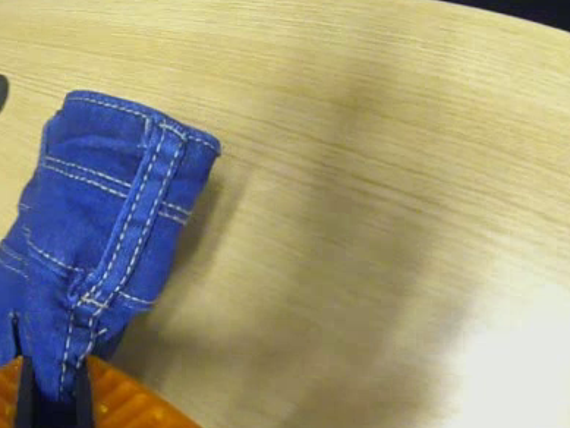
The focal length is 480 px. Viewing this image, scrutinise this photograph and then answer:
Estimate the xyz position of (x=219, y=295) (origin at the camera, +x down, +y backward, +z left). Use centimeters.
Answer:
(3.9, -20.0, 2.7)

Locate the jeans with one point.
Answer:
(93, 222)

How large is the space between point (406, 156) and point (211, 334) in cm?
11.5

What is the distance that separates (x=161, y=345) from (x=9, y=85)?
24.0 cm

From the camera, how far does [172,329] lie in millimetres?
201

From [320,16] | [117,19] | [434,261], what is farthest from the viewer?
[117,19]

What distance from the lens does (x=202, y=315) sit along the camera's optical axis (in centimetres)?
19.9

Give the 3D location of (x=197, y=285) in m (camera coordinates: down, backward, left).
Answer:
(0.035, -0.204, 0.037)

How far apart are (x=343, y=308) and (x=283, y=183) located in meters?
0.065

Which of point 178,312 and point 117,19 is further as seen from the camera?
point 117,19

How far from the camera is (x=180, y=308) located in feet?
0.664

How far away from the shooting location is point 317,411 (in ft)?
0.572

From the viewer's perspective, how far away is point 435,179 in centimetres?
18.5

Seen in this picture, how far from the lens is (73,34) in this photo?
0.276 metres

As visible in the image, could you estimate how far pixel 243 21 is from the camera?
0.236 meters

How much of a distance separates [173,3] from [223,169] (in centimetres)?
13.1

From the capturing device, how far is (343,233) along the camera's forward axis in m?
0.192

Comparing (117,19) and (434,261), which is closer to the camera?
(434,261)
